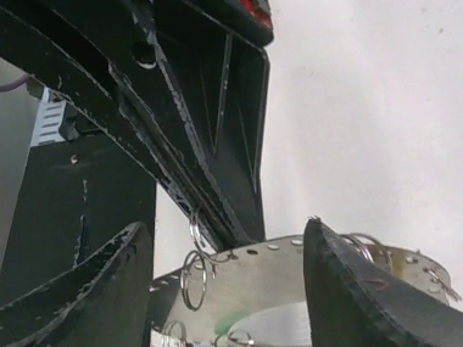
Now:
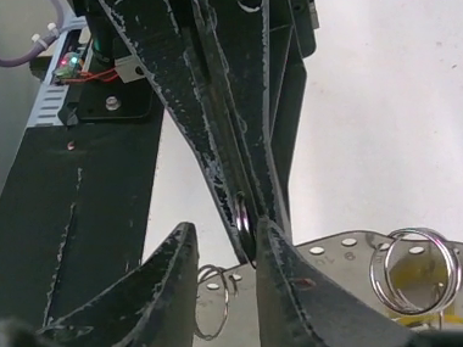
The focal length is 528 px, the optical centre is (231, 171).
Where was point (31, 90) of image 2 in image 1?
[30, 110]
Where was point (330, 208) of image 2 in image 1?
[330, 188]
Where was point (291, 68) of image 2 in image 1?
[245, 70]
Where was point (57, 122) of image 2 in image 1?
[59, 138]
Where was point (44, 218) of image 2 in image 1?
[56, 232]
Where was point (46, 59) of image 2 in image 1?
hidden
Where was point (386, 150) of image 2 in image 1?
[380, 123]
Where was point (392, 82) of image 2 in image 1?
[380, 54]
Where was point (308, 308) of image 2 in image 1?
on the gripper
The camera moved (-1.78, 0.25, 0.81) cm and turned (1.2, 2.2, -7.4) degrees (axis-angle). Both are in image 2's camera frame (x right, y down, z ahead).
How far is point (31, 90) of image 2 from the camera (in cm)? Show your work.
Same point in image 1: (30, 110)
Lens distortion: small
Without the rotation = (30, 110) rotated by (-1.2, -2.2, 7.4) degrees = (16, 93)
Disparity in x = 16 − 31 = -15 px
Pixels from centre = 16 − 231 = -215 px
Depth = (focal length × move right − pixels from centre × move ahead) / disparity = (528 × (-1.78) − (-215) × 0.81) / (-15) = (-939.84 − (-174.15)) / (-15) = -765.69 / (-15) = 51.0 cm
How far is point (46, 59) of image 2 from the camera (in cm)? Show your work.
Same point in image 1: hidden, so can't triangulate
Estimated depth ≈ 54.3 cm
